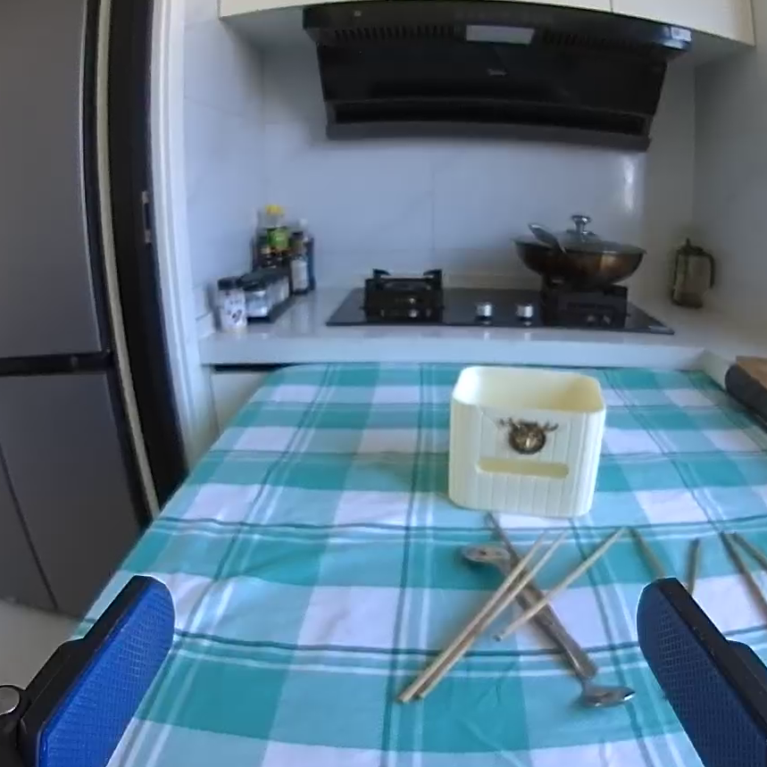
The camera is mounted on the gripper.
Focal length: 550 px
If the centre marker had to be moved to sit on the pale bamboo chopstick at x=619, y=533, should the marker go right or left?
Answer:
right
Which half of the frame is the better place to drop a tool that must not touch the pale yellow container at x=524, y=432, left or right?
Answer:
left
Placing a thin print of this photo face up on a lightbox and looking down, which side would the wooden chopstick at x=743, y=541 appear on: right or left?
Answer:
right
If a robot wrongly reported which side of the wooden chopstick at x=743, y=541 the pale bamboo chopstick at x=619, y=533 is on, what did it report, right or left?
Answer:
right
